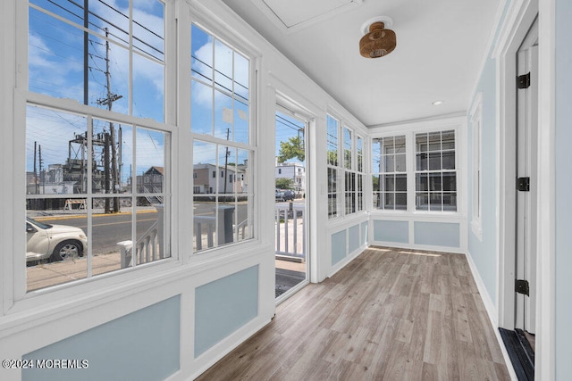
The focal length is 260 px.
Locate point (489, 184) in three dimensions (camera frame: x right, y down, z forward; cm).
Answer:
(203, -6, 263)

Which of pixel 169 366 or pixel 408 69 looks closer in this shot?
pixel 169 366

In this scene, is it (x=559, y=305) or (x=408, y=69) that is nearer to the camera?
(x=559, y=305)

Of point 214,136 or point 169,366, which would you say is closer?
point 169,366

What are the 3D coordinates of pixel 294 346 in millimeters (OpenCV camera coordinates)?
(69, 1274, 2146)

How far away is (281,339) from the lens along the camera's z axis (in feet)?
7.38

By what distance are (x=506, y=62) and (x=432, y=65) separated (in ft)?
3.43

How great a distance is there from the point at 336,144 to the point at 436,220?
2707 millimetres

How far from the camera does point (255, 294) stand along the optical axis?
7.70 ft

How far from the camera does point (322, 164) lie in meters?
3.59

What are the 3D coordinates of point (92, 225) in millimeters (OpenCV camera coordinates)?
(-989, 178, 1347)

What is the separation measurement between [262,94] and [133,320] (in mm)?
1985

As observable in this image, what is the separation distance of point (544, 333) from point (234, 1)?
273 centimetres

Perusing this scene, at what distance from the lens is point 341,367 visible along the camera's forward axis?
190cm

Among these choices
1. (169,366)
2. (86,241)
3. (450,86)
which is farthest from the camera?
(450,86)

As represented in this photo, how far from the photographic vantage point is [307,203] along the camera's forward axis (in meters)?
3.52

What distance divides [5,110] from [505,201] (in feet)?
10.1

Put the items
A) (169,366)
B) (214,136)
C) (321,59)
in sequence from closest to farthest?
1. (169,366)
2. (214,136)
3. (321,59)

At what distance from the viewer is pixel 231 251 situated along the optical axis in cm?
213

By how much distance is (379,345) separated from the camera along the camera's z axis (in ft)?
7.07

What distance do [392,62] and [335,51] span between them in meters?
0.71

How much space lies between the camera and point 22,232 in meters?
1.10

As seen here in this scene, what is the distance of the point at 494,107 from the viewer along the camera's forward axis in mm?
2406
